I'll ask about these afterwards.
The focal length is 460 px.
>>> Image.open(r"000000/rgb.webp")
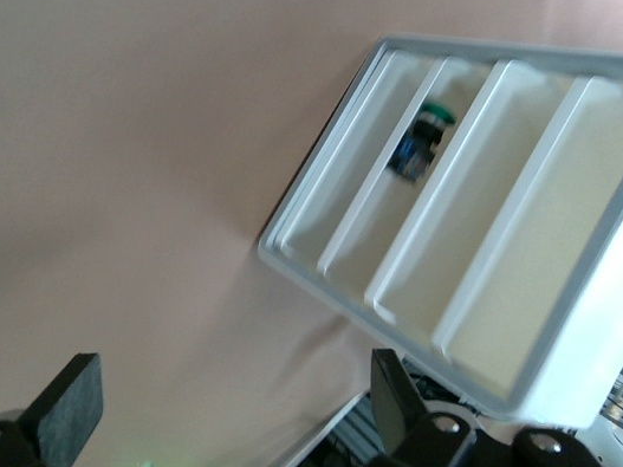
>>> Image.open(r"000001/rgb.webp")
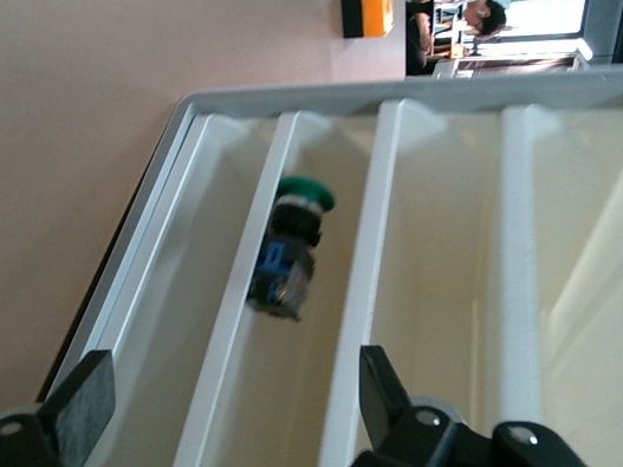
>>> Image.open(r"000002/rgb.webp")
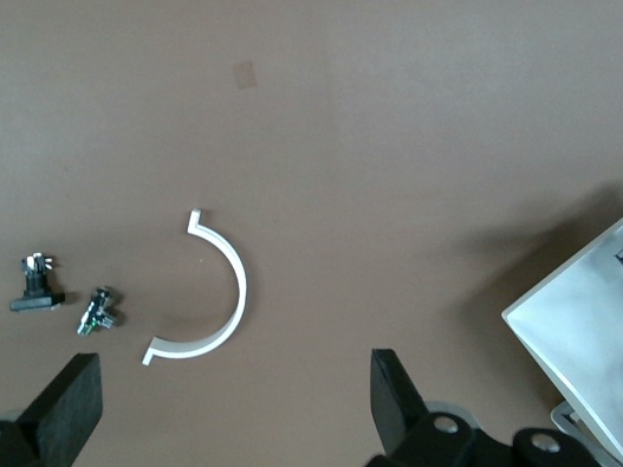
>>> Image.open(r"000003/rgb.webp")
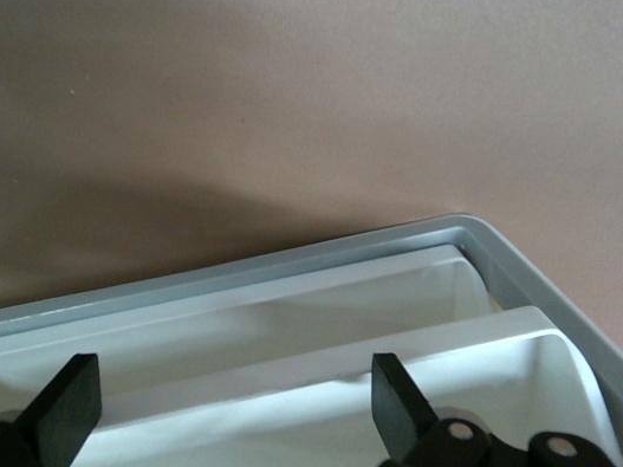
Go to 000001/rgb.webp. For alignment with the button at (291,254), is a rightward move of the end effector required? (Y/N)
Y.
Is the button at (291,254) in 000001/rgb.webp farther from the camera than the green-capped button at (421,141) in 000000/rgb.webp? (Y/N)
N.
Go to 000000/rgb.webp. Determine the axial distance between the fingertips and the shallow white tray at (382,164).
29.7 cm.
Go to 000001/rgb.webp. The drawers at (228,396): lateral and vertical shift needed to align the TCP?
0.9 cm left / 4.4 cm down.
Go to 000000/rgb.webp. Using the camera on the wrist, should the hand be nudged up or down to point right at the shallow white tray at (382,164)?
Up.
